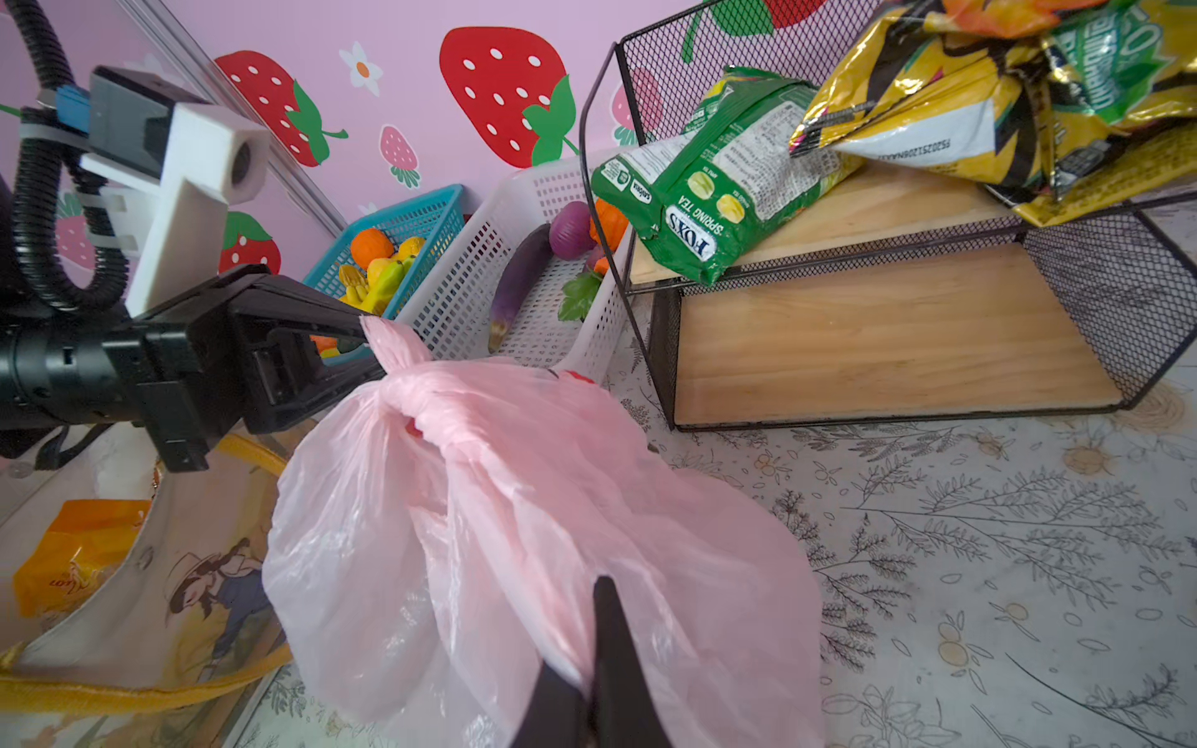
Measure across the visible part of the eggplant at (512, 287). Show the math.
True size ≈ 17.0 cm
Endpoints: (490, 327), (549, 225)
Size in the image = √((549 − 490)² + (327 − 225)²) = 118 px
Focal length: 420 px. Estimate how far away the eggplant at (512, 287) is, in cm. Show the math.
Distance = focal length × true size / size in the image = 420 × 17.0 / 118 = 60.5 cm
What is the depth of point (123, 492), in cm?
41.2
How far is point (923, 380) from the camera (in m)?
0.32
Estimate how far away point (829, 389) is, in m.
0.34
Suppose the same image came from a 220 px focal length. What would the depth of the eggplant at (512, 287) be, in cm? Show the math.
Distance = focal length × true size / size in the image = 220 × 17.0 / 118 = 31.7 cm
